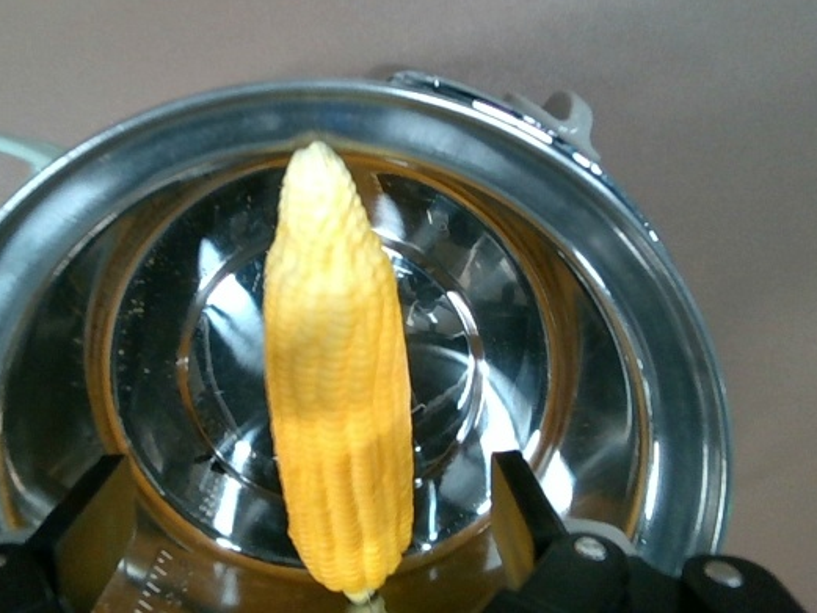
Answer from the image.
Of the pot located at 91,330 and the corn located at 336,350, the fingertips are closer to the corn.
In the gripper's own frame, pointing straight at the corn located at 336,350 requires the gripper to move up.
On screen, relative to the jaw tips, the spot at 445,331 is higher.
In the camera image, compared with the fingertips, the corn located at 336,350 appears higher.
